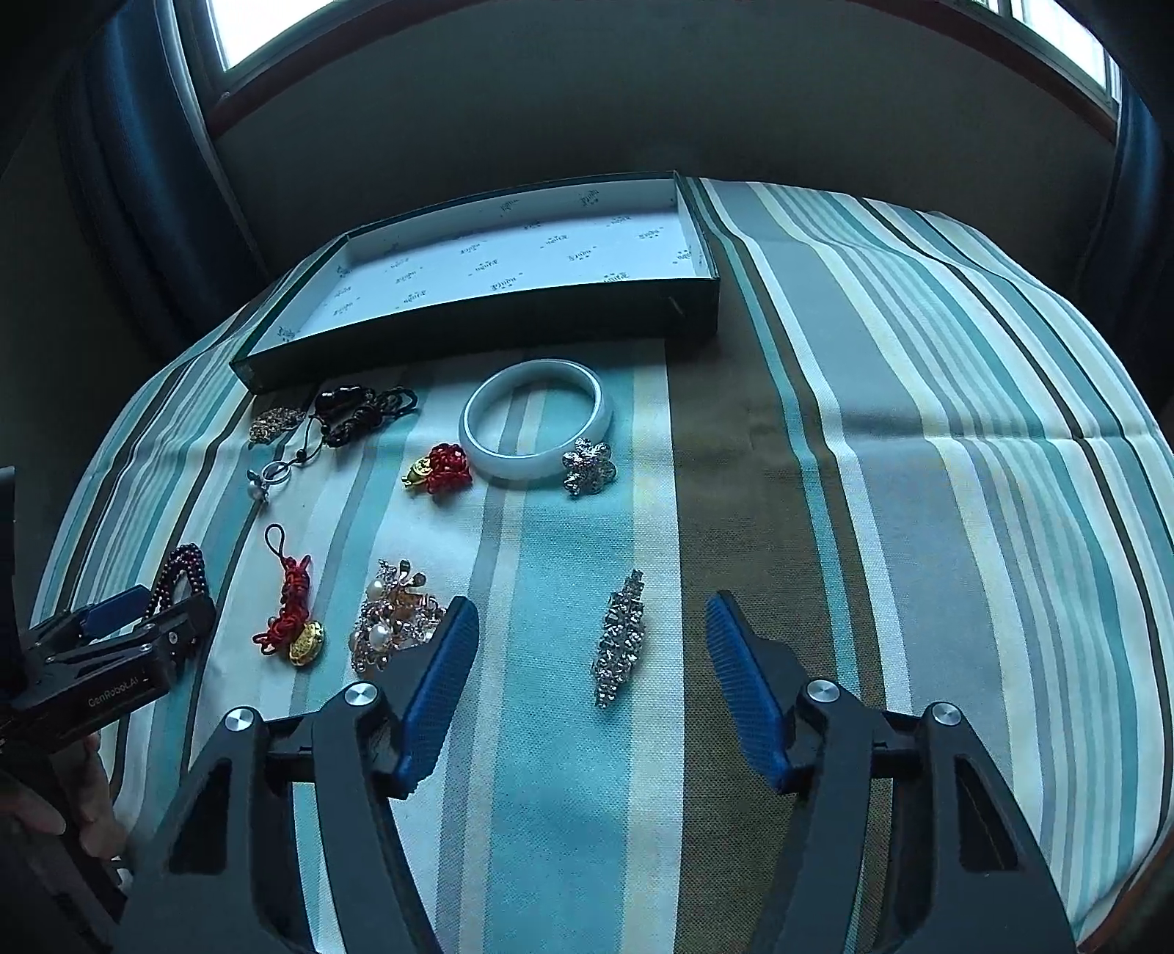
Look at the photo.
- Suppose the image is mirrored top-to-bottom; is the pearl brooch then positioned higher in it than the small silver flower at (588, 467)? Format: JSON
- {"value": "yes"}
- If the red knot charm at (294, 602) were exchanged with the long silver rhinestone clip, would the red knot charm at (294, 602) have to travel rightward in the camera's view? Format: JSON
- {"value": "yes"}
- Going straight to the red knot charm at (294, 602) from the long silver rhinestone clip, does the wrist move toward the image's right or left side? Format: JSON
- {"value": "left"}
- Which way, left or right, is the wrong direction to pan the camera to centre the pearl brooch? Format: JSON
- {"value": "right"}
